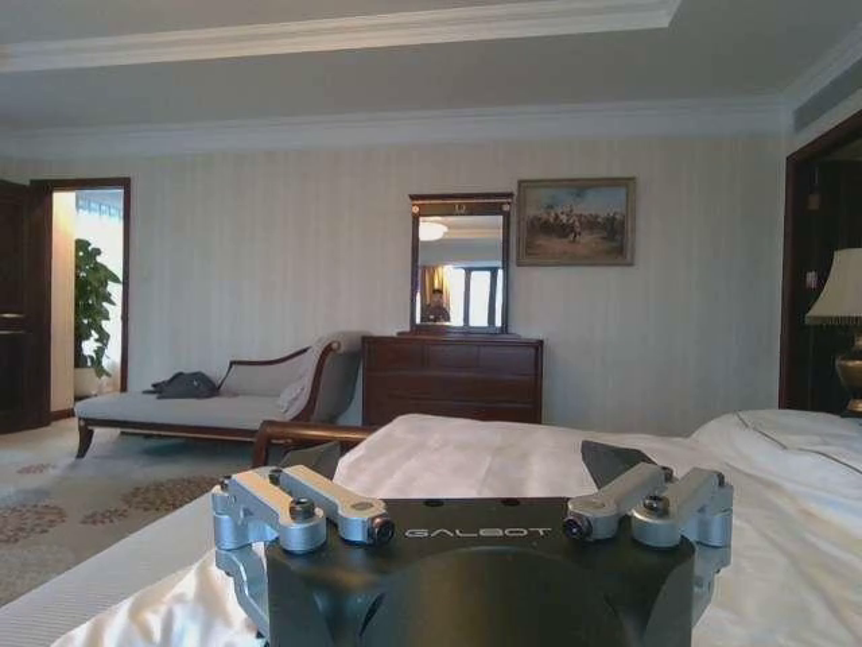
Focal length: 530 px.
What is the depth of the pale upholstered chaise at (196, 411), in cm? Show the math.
Physical size ≈ 180.2 cm
Opposite edges: (80, 441), (357, 371)
Apparent size = √((357 - 80)² + (441 - 371)²) = 286 px
Distance from the camera = focal length · physical size / apparent size = 530 · 180.2 / 286 = 333.9 cm
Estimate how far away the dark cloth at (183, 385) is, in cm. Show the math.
Physical size ≈ 44.3 cm
Opposite edges: (152, 385), (216, 385)
Apparent size = 216 - 152 = 64 px
Distance from the camera = focal length · physical size / apparent size = 530 · 44.3 / 64 = 366.9 cm
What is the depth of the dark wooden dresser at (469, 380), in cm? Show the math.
Physical size ≈ 107.6 cm
Opposite edges: (364, 380), (542, 380)
Apparent size = 542 - 364 = 178 px
Distance from the camera = focal length · physical size / apparent size = 530 · 107.6 / 178 = 320.4 cm
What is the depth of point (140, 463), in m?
3.232
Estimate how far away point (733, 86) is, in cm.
313.7
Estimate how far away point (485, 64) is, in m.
2.939
